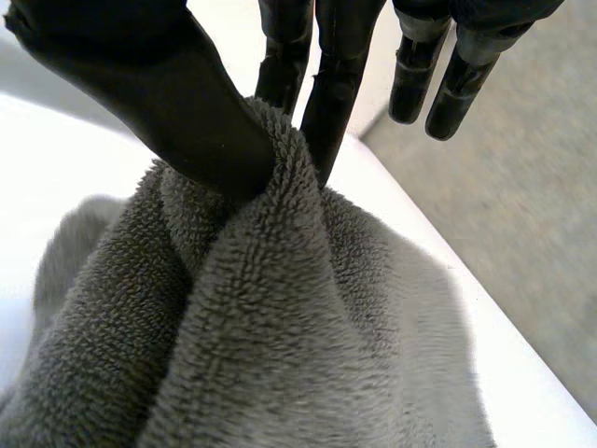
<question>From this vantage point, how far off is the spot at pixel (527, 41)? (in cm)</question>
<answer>Somewhere near 69 centimetres.</answer>
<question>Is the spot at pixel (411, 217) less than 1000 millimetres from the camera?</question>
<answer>Yep.</answer>
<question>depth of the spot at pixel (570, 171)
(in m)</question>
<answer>Looks like 0.60 metres.</answer>
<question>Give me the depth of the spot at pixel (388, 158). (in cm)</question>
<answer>About 88 centimetres from the camera.</answer>
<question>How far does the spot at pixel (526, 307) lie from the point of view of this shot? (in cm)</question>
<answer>Approximately 61 centimetres.</answer>
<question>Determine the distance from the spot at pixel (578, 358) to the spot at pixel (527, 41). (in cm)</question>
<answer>That's roughly 56 centimetres.</answer>
